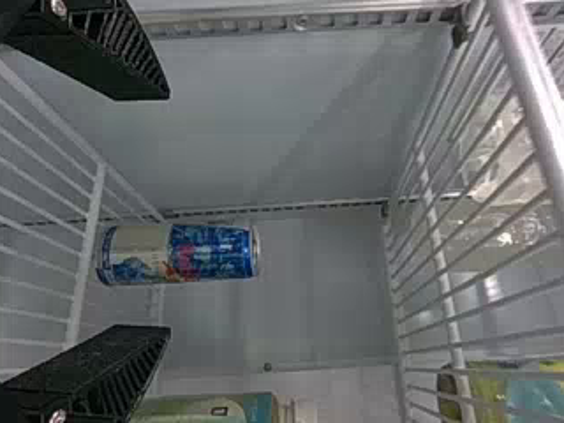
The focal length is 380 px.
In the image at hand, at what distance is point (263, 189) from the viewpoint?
17.17 inches

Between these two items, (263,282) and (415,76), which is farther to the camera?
(263,282)

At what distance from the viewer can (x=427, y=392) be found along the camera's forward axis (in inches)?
12.73

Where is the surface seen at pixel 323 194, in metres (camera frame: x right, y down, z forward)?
(0.049, -0.020, 0.450)

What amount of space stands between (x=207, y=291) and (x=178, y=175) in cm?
16.1

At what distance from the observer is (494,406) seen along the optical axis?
0.642 ft

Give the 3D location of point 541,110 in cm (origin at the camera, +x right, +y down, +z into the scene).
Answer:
(10.0, -3.9, 13.9)

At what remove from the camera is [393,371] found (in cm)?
41.7

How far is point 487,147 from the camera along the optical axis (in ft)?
0.671

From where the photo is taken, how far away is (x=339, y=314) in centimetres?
46.0

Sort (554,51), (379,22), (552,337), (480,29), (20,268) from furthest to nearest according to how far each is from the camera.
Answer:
(20,268)
(552,337)
(554,51)
(379,22)
(480,29)

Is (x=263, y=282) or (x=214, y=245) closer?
(x=214, y=245)

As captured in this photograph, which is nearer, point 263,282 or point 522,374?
point 522,374

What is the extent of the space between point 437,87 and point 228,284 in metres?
0.336

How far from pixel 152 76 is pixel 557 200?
165 millimetres

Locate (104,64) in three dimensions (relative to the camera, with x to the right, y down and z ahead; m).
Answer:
(-0.064, -0.053, 0.143)

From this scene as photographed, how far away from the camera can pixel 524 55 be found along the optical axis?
15.0cm

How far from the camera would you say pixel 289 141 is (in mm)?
345

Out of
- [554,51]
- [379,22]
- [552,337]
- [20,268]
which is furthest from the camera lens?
[20,268]

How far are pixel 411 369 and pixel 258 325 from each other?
7.28 inches

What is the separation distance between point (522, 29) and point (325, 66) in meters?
0.127

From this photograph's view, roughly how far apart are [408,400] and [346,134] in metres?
0.284

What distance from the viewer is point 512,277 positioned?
1.513ft
